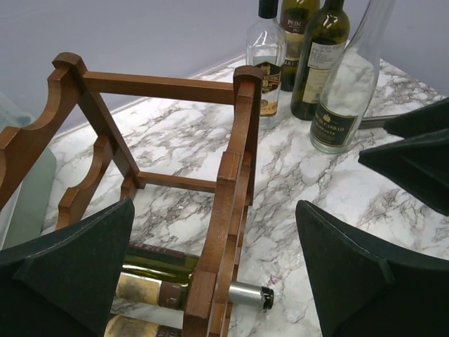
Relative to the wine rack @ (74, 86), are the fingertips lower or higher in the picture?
lower
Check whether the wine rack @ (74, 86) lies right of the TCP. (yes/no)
no
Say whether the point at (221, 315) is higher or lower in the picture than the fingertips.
lower
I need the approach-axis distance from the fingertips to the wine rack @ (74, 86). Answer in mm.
194 mm
